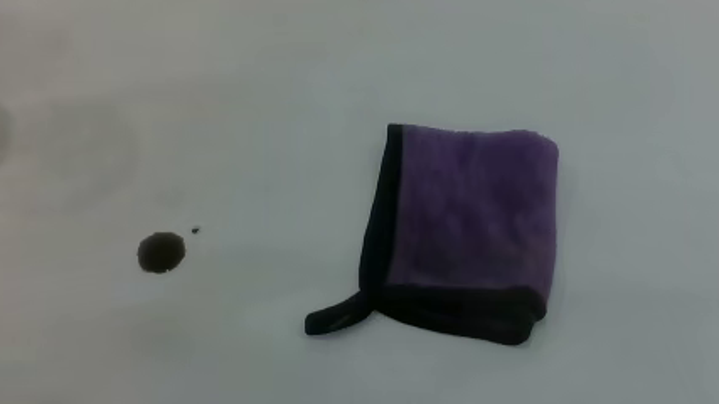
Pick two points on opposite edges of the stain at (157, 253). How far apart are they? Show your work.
Physical span: about 2.6 cm
Opposite edges: (137, 253), (184, 253)
Apparent span = 184 - 137 = 47 px
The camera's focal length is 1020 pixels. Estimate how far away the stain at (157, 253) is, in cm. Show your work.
Distance from the camera = focal length * physical span / apparent span = 1020 * 2.6 / 47 = 56.4 cm
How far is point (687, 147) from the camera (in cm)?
59.9
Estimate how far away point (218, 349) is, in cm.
54.2
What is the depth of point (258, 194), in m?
0.593
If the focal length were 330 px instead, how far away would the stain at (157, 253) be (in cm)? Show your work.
Distance from the camera = focal length * physical span / apparent span = 330 * 2.6 / 47 = 18.3 cm
